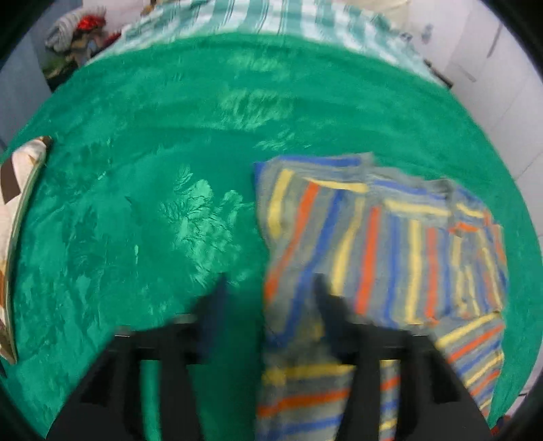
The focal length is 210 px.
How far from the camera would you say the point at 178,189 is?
0.602 ft

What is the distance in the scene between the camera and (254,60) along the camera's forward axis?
33.4cm

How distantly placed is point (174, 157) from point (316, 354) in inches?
8.90

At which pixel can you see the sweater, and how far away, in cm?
[379, 244], 17.5 cm

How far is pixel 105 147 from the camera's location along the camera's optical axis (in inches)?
8.14

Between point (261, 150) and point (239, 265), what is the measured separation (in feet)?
0.402

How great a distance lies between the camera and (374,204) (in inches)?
7.67

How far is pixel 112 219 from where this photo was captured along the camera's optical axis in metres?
0.165

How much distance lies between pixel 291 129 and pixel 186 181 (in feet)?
0.445

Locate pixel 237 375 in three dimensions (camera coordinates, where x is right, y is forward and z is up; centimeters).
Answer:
(-2.2, 12.1, -10.8)

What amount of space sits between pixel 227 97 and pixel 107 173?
192 millimetres

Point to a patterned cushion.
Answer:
(17, 217)

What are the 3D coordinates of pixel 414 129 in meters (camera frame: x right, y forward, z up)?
(0.259, 0.276, 0.168)

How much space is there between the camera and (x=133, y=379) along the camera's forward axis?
1.85 inches

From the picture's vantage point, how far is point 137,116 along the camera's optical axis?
235mm

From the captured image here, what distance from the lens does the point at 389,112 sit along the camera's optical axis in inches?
11.33

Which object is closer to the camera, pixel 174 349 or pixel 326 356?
pixel 174 349

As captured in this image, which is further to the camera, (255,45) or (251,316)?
(255,45)

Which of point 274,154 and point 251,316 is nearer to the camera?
point 251,316
